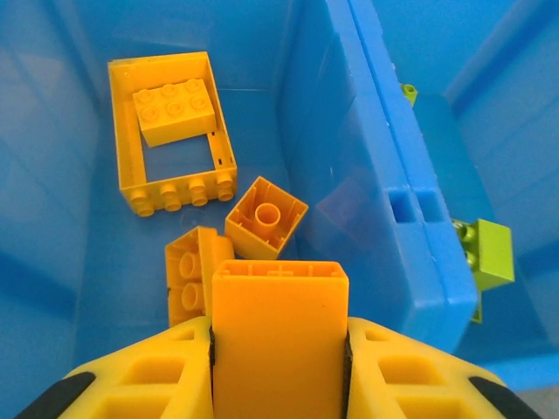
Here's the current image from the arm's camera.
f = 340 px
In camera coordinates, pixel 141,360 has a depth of 6.8 centimeters.
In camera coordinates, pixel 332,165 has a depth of 15.5 centimeters.
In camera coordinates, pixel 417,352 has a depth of 7.0 centimeters.
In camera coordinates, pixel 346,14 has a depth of 15.1 centimeters.
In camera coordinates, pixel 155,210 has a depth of 21.1 centimeters.
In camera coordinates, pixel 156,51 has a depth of 22.6 centimeters.
